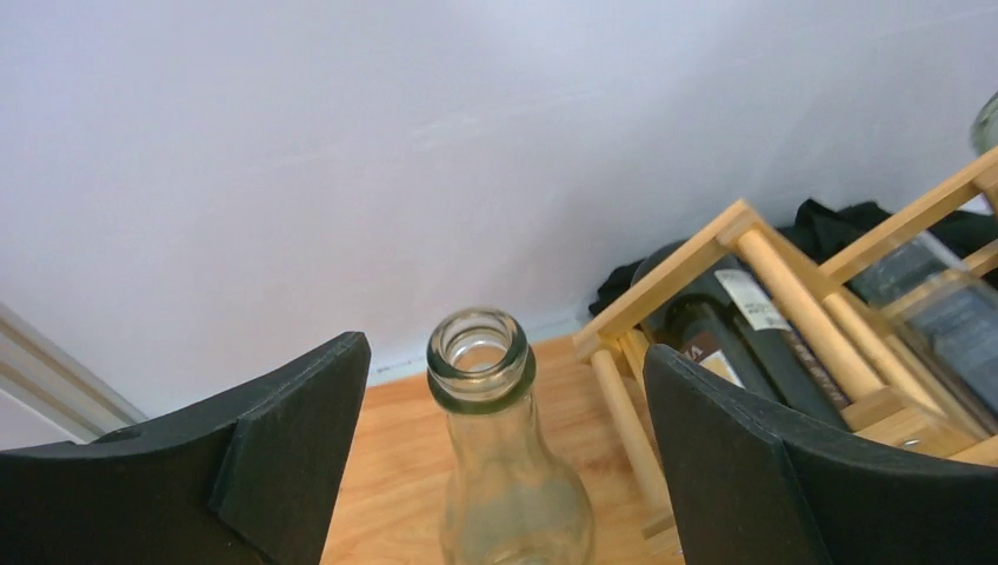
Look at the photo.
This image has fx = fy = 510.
the black cloth at (823,230) L-R distance from jaws - 0.272 m right
the dark bottle at (722,323) lateral displacement relative to the gripper - 0.119 m right
remaining stroke from the gripper tips to the black cloth at (823,230) - 0.245 m
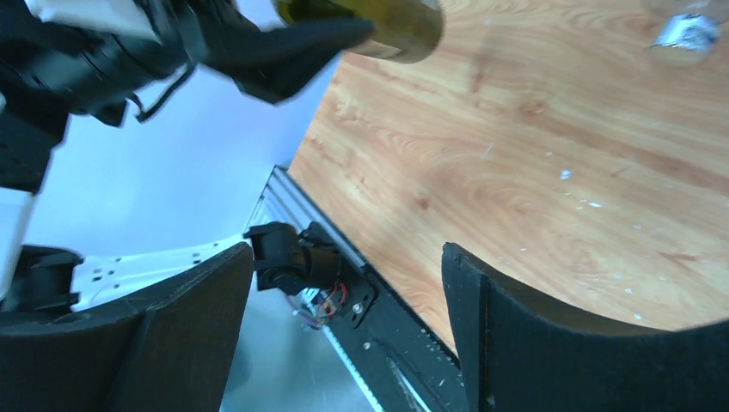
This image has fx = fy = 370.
the wine bottle at (403,42) L-R distance from jaws - 0.044 m right
remaining stroke from the gripper tips to the wine bottle at (403,42) - 0.251 m
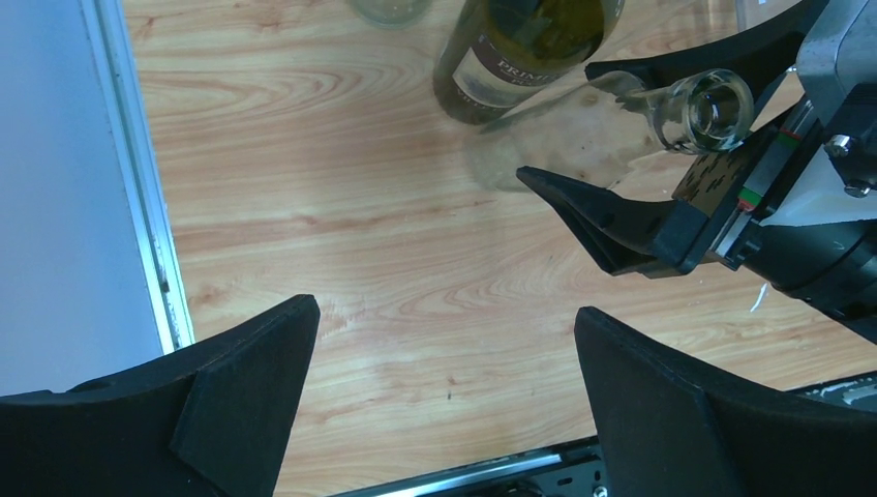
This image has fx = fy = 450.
the bottle at (598,147) L-R distance from jaws - 0.071 m right
remaining stroke from the gripper tips to the bottle at (598,147) - 0.093 m
